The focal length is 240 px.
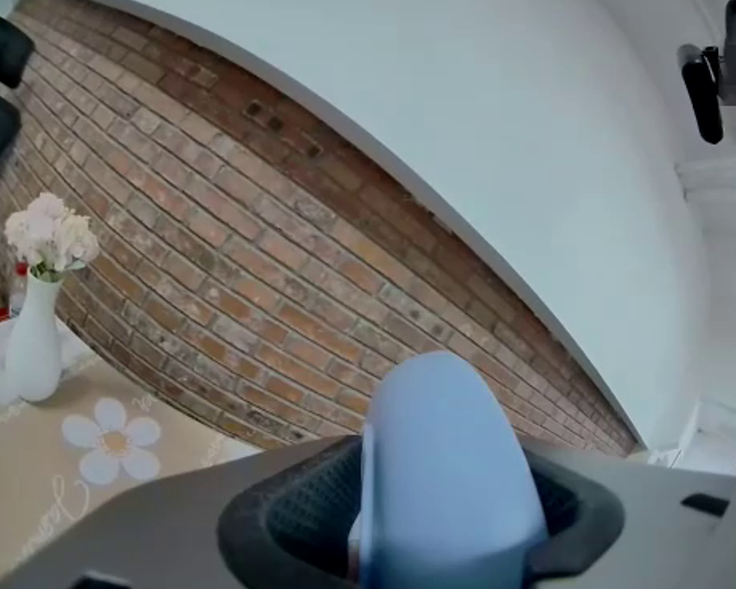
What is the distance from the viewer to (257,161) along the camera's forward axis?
58.1cm

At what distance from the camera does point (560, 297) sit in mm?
589

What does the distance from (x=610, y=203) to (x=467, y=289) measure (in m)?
0.66

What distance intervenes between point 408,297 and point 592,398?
1.28 metres

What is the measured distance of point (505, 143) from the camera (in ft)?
1.65

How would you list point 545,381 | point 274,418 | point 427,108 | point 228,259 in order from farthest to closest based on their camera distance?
1. point 545,381
2. point 274,418
3. point 228,259
4. point 427,108

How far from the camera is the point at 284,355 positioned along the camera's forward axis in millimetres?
638

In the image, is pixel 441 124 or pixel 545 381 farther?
pixel 545 381

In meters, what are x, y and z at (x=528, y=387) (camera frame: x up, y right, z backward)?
(-0.378, 0.640, -0.794)

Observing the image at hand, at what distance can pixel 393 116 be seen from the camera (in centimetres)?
46.2

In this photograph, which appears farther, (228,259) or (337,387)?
(337,387)

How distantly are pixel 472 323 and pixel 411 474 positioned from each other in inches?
28.19

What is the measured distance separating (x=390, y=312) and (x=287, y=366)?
316 millimetres

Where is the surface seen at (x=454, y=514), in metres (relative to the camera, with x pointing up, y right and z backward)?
(-0.066, 0.023, -0.052)

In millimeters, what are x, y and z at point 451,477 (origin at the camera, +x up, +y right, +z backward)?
(-60, 25, -63)

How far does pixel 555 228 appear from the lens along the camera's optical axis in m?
0.56

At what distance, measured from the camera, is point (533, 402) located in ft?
2.66

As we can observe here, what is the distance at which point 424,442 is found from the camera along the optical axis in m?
0.08

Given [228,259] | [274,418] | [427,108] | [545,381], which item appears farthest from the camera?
[545,381]

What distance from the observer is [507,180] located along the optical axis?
0.52m

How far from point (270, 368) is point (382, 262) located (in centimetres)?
41.4

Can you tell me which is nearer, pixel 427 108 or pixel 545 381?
pixel 427 108

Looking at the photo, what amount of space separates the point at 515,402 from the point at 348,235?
2.871 ft
